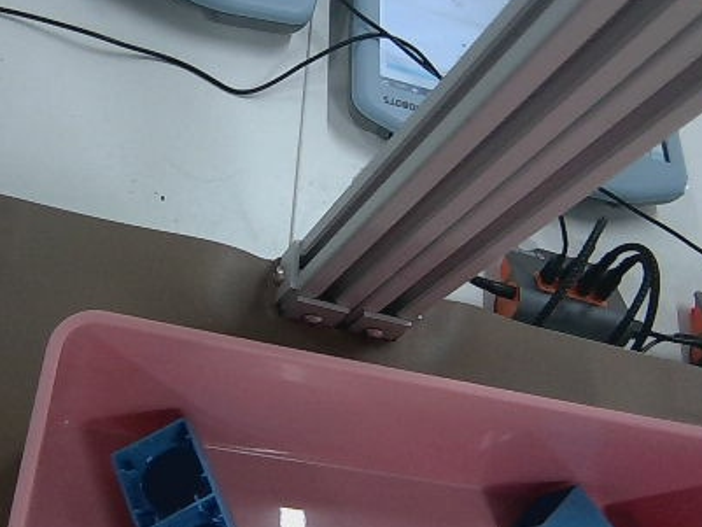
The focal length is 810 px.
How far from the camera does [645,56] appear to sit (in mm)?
231

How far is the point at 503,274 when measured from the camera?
1.945ft

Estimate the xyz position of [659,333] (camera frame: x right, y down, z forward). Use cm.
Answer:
(22.5, 5.1, 62.2)

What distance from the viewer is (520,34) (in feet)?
0.800

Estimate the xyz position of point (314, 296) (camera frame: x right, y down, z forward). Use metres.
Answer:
(-0.017, 0.015, 0.377)

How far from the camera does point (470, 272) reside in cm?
35.1

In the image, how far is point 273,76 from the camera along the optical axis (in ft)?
1.973

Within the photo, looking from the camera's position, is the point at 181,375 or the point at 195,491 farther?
the point at 195,491

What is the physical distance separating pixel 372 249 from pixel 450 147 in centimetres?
7.8

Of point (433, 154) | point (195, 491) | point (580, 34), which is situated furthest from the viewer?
point (195, 491)

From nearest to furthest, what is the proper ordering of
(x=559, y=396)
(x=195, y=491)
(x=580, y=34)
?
(x=580, y=34), (x=195, y=491), (x=559, y=396)

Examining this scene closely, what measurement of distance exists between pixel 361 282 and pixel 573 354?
0.161 metres

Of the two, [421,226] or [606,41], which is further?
[421,226]

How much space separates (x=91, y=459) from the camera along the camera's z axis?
329 millimetres

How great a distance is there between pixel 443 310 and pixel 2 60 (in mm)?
326

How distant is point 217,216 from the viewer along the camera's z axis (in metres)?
0.532

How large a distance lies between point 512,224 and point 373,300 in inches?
3.34

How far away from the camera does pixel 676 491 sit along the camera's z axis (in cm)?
40.5

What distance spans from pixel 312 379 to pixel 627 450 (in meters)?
0.150

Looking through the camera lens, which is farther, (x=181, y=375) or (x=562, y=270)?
(x=562, y=270)

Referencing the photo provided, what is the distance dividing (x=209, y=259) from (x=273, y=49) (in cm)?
27.6

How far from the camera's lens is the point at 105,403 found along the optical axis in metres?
0.312

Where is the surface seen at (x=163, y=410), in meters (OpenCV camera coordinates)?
(-0.074, 0.058, 0.317)
